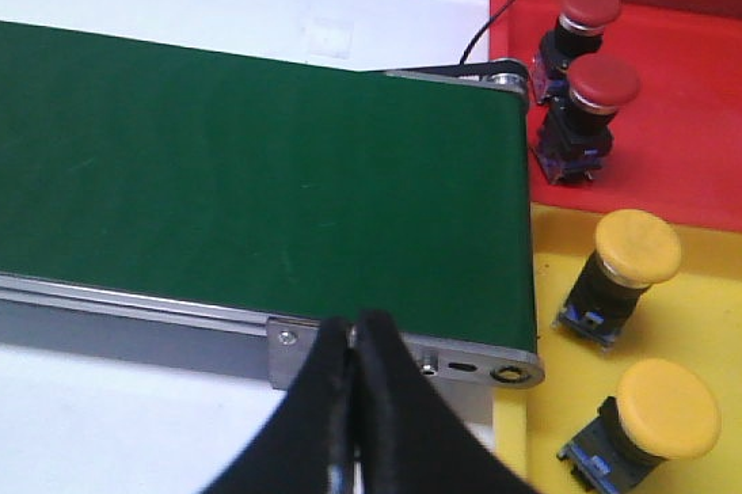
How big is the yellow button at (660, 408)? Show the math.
Actual size: about 3.7 cm
Edges: (617, 408), (718, 408)
Size in the image = 718 - 617 = 101 px
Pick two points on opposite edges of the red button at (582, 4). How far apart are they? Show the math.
Actual size: about 3.4 cm
Edges: (560, 4), (620, 4)
Size in the image = 620 - 560 = 60 px
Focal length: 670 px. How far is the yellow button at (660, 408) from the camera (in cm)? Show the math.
Depth = focal length * actual size / size in the image = 670 * 3.7 / 101 = 24.5 cm
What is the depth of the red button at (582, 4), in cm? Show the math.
Depth = focal length * actual size / size in the image = 670 * 3.4 / 60 = 38.0 cm
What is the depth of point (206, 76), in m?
0.350
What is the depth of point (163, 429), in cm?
30.8
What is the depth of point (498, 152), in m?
0.331
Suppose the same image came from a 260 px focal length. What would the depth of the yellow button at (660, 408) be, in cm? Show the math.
Depth = focal length * actual size / size in the image = 260 * 3.7 / 101 = 9.5 cm
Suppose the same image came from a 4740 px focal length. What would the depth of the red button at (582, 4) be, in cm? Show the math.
Depth = focal length * actual size / size in the image = 4740 * 3.4 / 60 = 268.6 cm
